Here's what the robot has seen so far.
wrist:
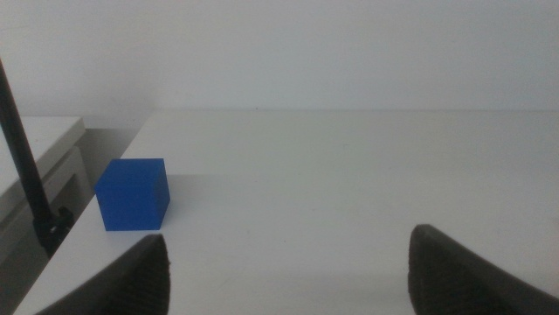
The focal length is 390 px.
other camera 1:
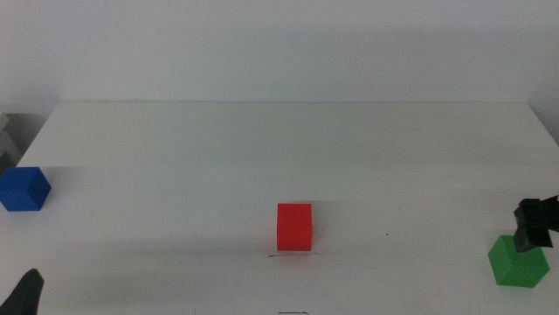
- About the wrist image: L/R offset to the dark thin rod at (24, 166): 0.286 m left.
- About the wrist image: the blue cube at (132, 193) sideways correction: 0.139 m left.
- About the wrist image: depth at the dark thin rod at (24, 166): 0.441 m.
